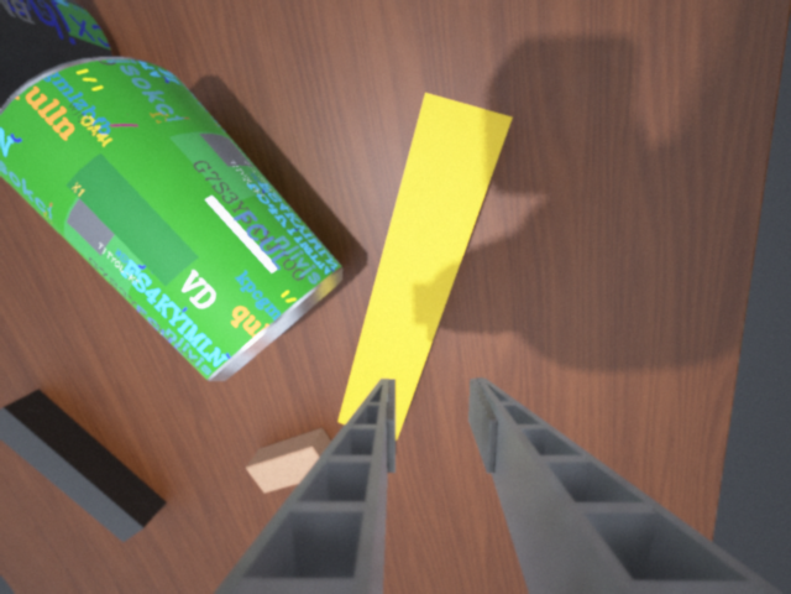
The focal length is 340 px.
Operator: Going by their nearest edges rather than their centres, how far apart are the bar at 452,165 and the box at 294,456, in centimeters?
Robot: 3
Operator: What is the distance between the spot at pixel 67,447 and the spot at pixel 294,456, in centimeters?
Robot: 18
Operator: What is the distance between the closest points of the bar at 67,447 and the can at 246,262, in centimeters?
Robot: 19
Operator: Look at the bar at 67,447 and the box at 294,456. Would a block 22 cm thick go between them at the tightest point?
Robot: Nope
